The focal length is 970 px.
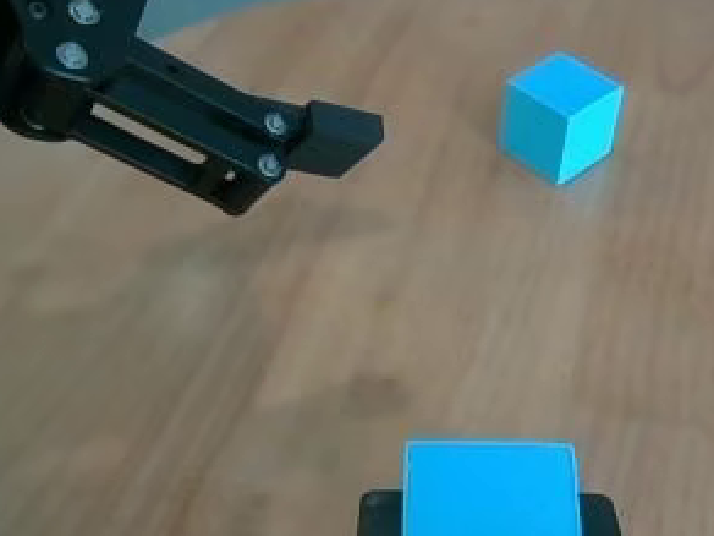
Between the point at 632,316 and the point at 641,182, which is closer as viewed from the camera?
the point at 632,316

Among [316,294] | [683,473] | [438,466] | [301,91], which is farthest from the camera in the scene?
[301,91]

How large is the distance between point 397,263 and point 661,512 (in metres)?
0.116

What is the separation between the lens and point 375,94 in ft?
1.268

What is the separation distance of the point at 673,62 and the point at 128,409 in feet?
0.880

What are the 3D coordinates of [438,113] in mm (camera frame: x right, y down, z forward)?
(32, -60, 377)

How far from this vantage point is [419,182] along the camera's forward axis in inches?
13.71

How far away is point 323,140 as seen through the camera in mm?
207

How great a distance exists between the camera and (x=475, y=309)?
30.4cm

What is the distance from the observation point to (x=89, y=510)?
25.5 cm

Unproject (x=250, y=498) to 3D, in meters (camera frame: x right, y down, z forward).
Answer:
(-0.028, 0.061, 0.257)

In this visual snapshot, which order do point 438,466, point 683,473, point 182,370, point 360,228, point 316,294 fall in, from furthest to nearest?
point 360,228 > point 316,294 > point 182,370 > point 683,473 > point 438,466

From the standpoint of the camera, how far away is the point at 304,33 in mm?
416

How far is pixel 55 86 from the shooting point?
17.7 centimetres

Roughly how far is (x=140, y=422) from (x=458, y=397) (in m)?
0.090

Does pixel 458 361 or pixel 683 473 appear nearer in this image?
pixel 683 473

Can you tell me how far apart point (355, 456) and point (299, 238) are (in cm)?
8.9

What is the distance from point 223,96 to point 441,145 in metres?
0.179

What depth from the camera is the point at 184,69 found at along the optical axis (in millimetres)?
192

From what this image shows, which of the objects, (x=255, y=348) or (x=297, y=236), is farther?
(x=297, y=236)

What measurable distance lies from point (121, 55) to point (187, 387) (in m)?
0.126

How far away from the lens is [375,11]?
430 mm

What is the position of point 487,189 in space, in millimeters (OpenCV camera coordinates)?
(47, -28, 345)
